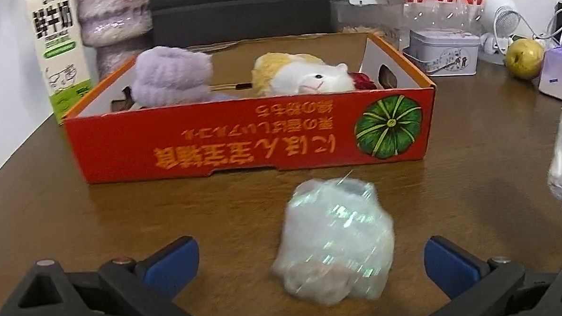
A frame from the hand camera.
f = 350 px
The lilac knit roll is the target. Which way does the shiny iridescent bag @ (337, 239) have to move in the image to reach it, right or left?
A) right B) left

B) left

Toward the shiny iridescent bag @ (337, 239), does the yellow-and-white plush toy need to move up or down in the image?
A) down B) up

A) down

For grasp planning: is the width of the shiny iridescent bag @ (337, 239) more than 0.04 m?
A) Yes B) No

A) Yes

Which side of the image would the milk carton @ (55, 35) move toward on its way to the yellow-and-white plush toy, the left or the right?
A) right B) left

A) right

